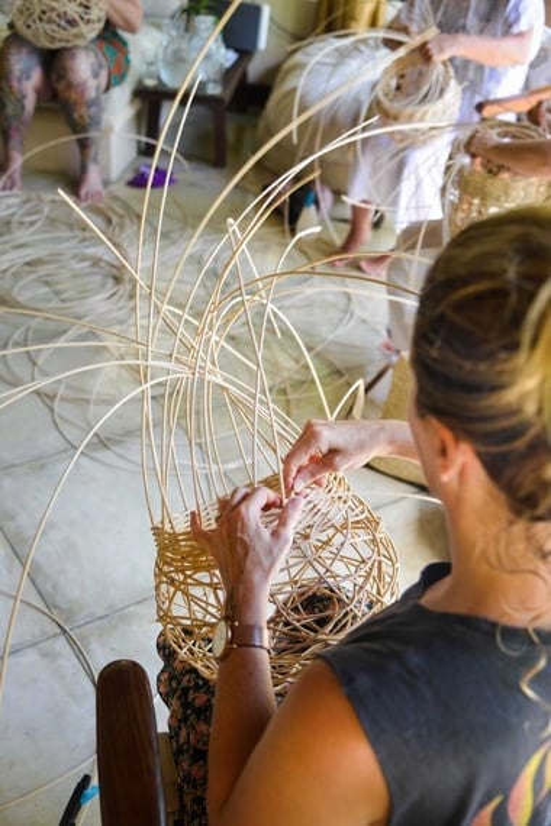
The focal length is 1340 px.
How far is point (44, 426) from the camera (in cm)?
239.1
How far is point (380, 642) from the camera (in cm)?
121.8
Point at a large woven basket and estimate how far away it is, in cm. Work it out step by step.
Position in the image: (302, 587)
Endpoints: (157, 610), (395, 552)
Apparent span = sqrt((395 - 157)^2 + (610 - 552)^2) = 245 px
Real span ≈ 29.0 cm
Distance = focal length * real span / apparent span = 1340 * 29.0 / 245 = 158.6 cm
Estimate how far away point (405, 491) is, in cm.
232.5
